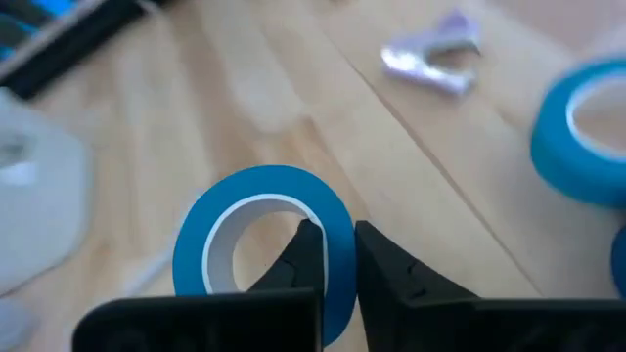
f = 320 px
Query: Calculate the distance from the surface at (515, 277) to the surface at (273, 248). Report lengths in centimetres.
Result: ~12.4 centimetres
Query: Calculate the distance from the surface at (581, 186) to the surface at (498, 42). Report lengths in centimetres.
Result: ~10.5 centimetres
Query: Calculate the distance from the surface at (563, 173) to the surface at (557, 54). Report lengths in centimetres.
Result: ~8.3 centimetres
Query: Which is nearest the camera out of the surface at (434, 160) and the surface at (563, 173)?
Result: the surface at (563, 173)
Query: From this vantage point, how far off is the surface at (515, 277) in centimetres?
Result: ~13.8 centimetres
Query: Which is at less depth: the surface at (273, 248) or the surface at (581, 186)?
Result: the surface at (581, 186)
